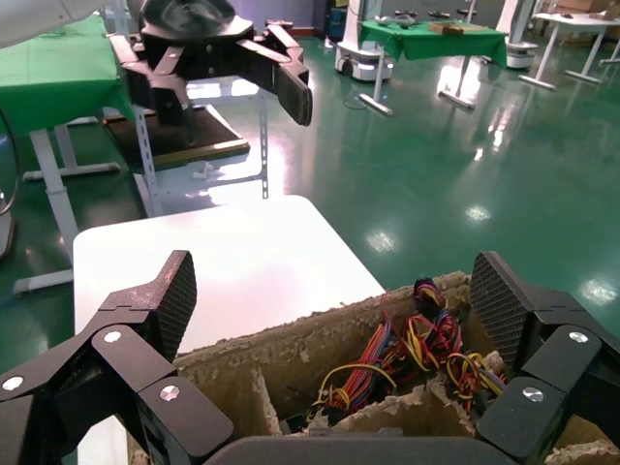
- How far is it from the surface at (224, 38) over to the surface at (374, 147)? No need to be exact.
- 109 in
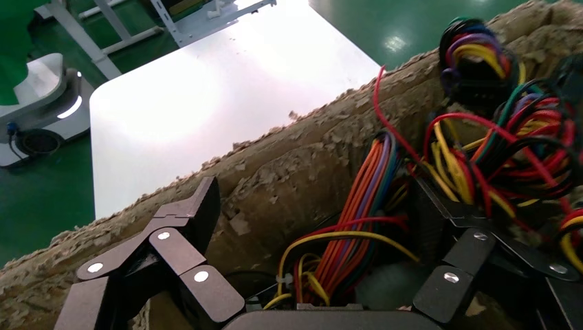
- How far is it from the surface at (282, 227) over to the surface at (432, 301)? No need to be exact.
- 5 in
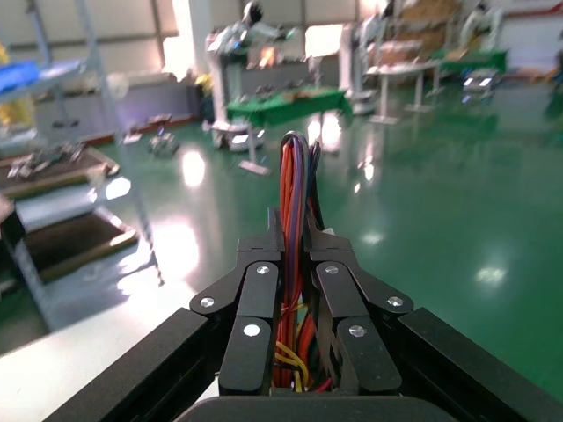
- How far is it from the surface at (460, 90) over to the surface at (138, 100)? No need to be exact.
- 199 in
